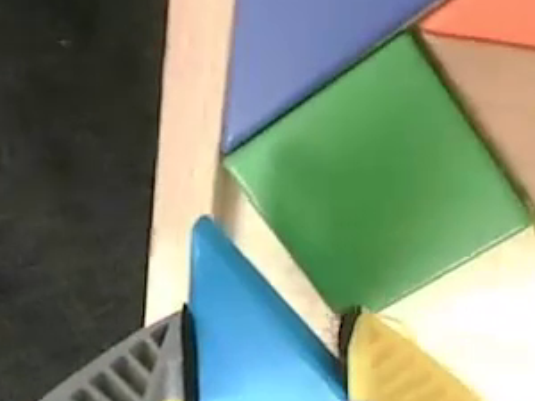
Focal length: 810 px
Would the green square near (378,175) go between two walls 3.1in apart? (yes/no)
yes
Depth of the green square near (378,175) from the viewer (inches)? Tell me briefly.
5.0in or so.
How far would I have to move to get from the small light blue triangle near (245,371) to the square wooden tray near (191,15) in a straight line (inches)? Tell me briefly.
About 2.2in apart.
